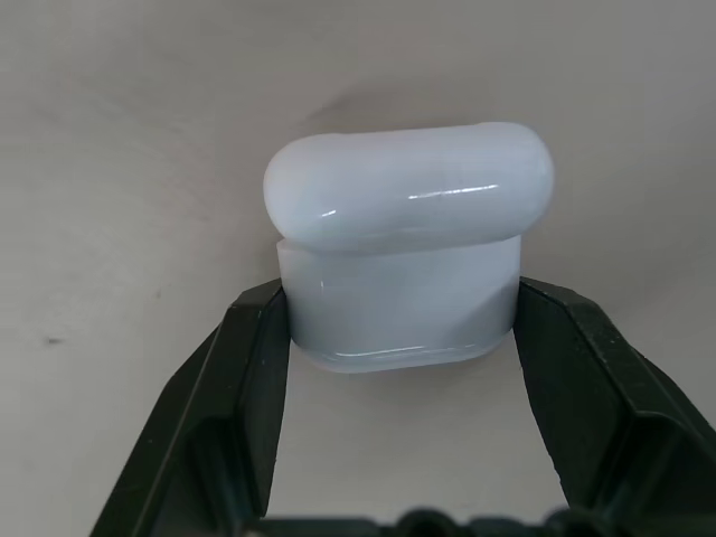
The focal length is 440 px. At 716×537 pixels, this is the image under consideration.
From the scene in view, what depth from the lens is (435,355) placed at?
3.57 inches

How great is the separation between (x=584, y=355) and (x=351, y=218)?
0.139ft

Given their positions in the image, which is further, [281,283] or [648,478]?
[281,283]

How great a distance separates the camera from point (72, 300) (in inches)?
3.90

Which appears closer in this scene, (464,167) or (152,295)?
(464,167)

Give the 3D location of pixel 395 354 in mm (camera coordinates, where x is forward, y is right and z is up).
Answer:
(90, 7, -17)

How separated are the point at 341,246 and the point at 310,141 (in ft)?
0.061

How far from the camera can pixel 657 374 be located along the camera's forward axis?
2.52 inches

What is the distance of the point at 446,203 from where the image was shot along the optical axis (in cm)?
7.3

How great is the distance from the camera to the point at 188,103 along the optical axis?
87mm

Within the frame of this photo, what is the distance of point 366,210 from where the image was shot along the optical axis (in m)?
0.072

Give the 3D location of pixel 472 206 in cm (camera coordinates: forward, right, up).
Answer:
(7.3, 1.9, 1.0)

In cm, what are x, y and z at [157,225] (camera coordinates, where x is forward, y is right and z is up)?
(9.5, -4.4, 0.9)

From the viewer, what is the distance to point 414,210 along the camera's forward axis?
2.86 inches

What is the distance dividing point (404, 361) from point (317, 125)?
0.170 feet

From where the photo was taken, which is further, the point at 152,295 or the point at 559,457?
the point at 152,295

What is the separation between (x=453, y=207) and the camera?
0.240 feet

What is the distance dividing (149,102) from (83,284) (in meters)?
0.043

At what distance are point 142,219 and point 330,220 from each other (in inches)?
1.86

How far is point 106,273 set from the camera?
0.320 ft
